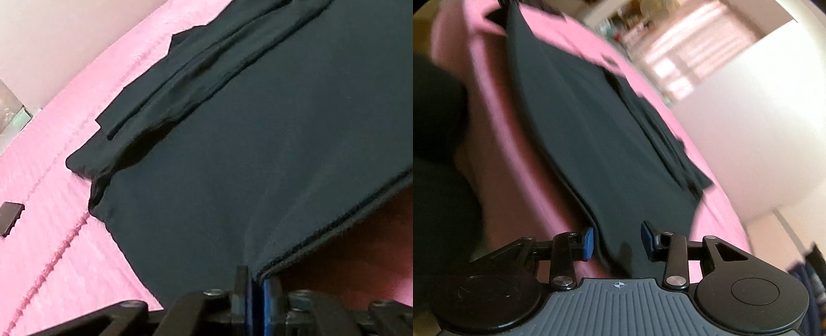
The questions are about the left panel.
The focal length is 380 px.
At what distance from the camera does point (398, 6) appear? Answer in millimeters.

Approx. 385mm.

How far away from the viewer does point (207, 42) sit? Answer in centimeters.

Approx. 62.0cm.

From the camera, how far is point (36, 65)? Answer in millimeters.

Approx. 1448mm.

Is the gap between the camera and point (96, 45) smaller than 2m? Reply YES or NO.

YES.

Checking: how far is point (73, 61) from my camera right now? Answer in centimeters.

Approx. 151.0cm.

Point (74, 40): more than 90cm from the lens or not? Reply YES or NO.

YES.

